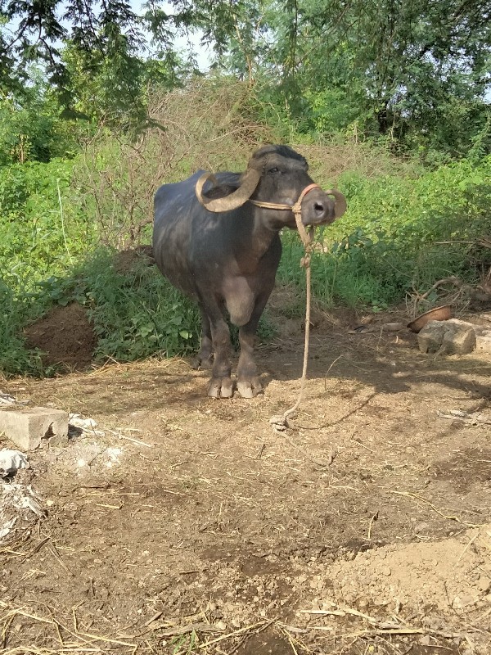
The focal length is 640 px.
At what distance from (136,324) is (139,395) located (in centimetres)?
126

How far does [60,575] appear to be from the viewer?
2.64m

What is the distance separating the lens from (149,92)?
9516 millimetres

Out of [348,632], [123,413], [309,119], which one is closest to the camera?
[348,632]

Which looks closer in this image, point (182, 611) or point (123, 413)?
point (182, 611)

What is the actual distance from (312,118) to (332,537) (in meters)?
14.5

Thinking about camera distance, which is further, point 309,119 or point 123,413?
point 309,119

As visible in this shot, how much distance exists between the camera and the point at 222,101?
12398 mm

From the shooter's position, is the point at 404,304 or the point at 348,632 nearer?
the point at 348,632

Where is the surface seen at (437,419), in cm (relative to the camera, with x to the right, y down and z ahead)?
(138, 66, 461)

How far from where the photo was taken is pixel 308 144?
46.5 feet

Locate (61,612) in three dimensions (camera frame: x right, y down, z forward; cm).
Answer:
(-69, 107, 241)

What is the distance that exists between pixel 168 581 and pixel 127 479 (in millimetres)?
1011

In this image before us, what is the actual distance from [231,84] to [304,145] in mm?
2052

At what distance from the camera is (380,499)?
341 cm

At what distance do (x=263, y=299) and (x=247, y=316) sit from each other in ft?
0.80

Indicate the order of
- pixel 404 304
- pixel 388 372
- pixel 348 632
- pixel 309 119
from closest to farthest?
pixel 348 632, pixel 388 372, pixel 404 304, pixel 309 119

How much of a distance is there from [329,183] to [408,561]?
10.5 meters

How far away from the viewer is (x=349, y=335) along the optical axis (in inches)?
276

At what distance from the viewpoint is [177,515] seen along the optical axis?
10.5ft

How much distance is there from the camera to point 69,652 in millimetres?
2211

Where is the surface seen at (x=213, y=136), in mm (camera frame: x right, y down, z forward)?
(-542, -3206, 10758)

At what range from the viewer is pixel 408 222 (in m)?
9.84
